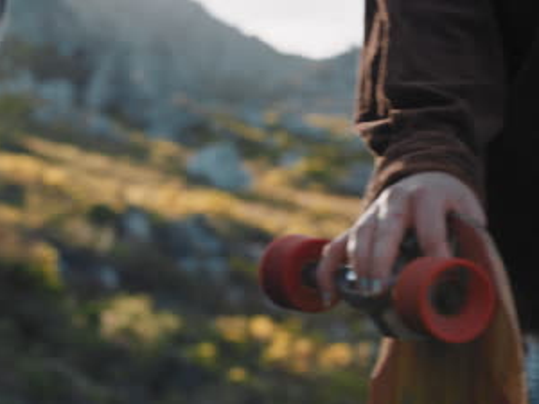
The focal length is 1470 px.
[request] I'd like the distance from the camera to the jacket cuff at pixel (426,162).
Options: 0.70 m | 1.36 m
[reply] 1.36 m
